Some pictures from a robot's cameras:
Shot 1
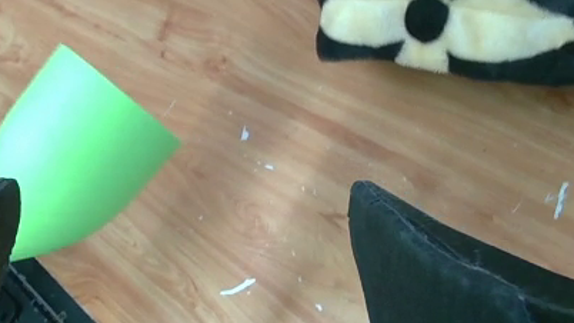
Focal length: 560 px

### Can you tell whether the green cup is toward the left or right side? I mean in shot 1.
left

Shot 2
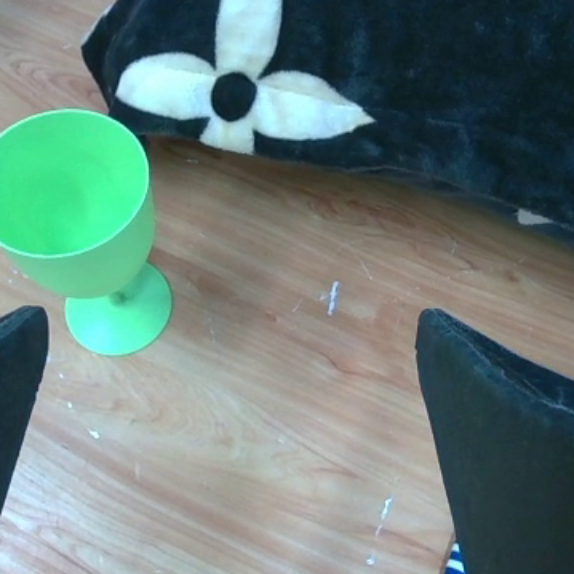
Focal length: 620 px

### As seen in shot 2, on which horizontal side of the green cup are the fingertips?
right

